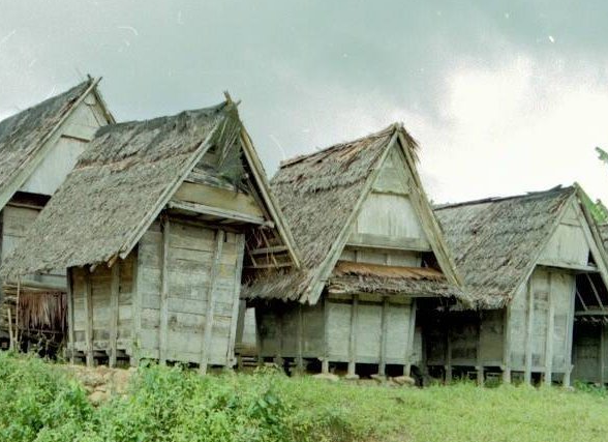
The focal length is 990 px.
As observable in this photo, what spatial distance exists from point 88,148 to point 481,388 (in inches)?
329

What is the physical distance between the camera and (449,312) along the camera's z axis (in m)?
20.4

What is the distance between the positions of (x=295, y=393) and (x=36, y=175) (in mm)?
7734

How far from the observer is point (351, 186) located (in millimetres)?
17625

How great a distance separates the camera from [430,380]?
68.1 feet

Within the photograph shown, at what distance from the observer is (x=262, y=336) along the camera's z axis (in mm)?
18941

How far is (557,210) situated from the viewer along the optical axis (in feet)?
63.7

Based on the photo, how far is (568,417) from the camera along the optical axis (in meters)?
14.8

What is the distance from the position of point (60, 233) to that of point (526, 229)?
9237 mm

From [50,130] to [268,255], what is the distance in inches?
197

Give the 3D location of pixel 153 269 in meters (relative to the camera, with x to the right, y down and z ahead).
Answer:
(-2.28, 0.74, 14.93)

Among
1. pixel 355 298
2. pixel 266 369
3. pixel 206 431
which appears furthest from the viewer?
pixel 355 298

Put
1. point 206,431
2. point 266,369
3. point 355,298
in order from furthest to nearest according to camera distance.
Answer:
point 355,298 > point 266,369 > point 206,431

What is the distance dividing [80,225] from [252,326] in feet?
20.7

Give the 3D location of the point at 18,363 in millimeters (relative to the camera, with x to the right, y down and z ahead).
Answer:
(-4015, 2004, 13781)

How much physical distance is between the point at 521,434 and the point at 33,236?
8512 millimetres

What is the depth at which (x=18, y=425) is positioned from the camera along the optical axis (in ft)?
38.4

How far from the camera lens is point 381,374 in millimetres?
17565

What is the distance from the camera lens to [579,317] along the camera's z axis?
71.4ft

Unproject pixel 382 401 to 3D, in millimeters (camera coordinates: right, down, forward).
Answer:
(1123, 2588, 14157)

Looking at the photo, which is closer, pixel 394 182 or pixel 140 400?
pixel 140 400

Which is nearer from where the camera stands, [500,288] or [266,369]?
[266,369]
